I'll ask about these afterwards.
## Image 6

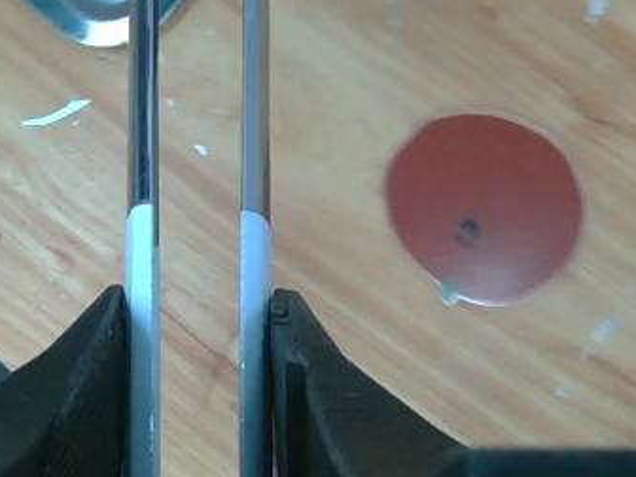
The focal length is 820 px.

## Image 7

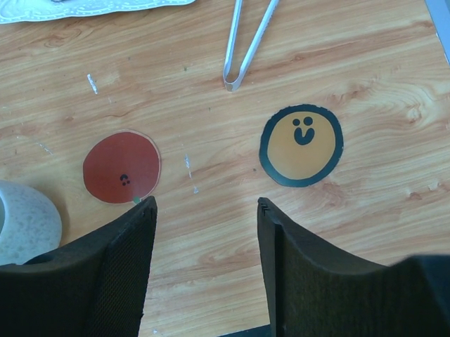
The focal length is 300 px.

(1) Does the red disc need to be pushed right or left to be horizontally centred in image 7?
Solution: Right.
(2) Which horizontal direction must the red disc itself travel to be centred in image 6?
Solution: Left.
